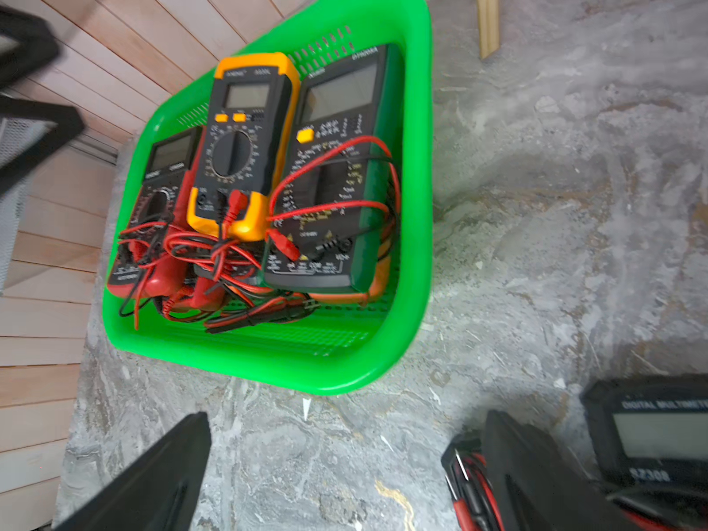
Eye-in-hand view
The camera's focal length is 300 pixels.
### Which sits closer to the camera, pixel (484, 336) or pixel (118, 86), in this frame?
pixel (484, 336)

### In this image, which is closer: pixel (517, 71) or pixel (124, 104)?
pixel (517, 71)

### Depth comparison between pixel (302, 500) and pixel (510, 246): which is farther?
pixel (302, 500)

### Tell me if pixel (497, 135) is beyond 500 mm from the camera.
no

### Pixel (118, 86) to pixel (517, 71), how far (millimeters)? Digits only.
677

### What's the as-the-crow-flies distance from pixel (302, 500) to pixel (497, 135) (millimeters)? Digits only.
340

